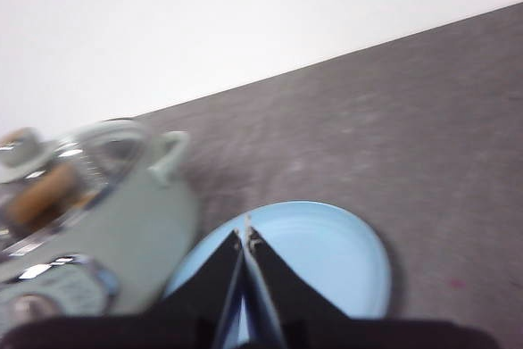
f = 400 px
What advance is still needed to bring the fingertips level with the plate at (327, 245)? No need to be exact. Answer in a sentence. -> The approach-axis offset between the TCP and the plate is 21 cm.
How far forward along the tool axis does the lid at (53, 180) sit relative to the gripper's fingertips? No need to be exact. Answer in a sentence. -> The forward offset of the lid at (53, 180) from the gripper's fingertips along the gripper's pointing direction is 33 cm.
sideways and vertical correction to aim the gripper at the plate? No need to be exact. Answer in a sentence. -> To face the plate head-on, the hand should translate 8 cm right and 14 cm down.
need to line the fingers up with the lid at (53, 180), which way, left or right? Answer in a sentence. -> The lateral correction needed for the lid at (53, 180) is to the left.
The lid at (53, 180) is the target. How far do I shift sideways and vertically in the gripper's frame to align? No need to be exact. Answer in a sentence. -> The sideways and vertical offset from the gripper's axis to the lid at (53, 180) is 23 cm left and 12 cm down.
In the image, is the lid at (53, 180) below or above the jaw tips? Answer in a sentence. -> In the image, the lid at (53, 180) is above the jaw tips.
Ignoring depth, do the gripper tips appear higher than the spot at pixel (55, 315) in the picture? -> Yes.
